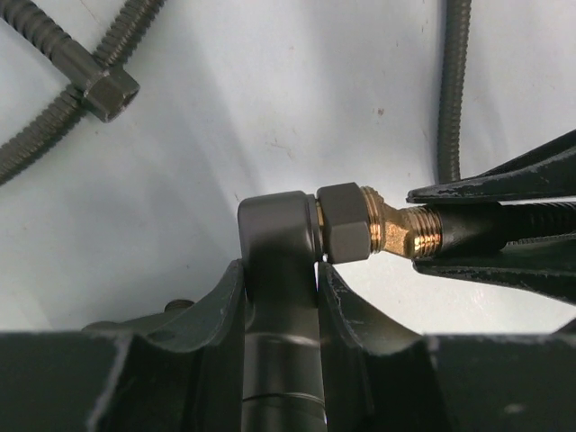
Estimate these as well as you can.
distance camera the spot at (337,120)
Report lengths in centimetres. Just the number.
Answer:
21.4
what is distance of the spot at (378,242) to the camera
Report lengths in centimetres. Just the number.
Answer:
12.4
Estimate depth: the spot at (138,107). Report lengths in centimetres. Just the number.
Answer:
18.0
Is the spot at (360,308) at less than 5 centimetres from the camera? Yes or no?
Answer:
no
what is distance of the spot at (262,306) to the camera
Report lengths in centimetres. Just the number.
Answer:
12.7
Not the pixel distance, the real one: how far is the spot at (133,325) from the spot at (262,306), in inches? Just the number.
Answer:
3.9
